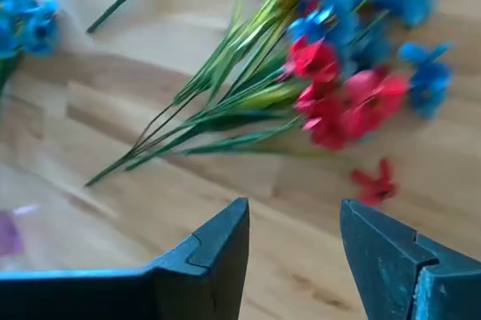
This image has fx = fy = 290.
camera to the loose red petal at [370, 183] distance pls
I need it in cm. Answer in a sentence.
The camera is 20.4 centimeters from the loose red petal at [370, 183].

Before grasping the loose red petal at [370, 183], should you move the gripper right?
Yep.

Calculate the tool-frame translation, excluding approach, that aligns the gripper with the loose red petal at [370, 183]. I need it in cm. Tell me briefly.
Go 5.7 centimeters right and 3.1 centimeters down.

